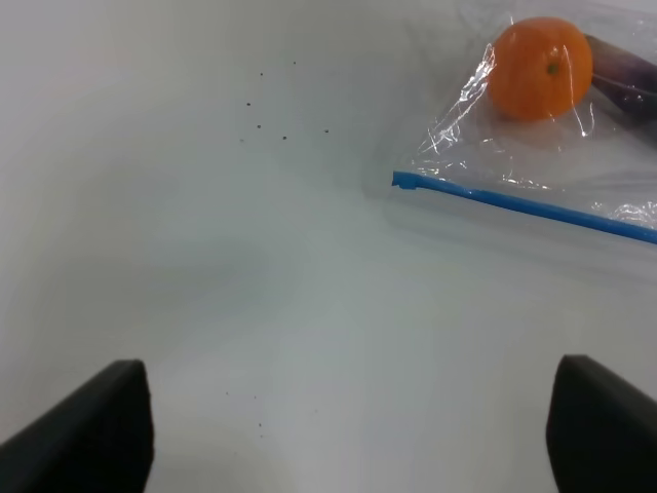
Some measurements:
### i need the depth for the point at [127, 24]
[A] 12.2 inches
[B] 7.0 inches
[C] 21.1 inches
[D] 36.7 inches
C

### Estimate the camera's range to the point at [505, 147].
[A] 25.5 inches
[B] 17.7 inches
B

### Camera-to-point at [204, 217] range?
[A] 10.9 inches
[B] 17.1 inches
B

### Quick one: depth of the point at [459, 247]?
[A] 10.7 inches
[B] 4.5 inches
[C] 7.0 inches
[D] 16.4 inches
D

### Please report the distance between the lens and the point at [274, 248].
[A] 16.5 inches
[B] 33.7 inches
A

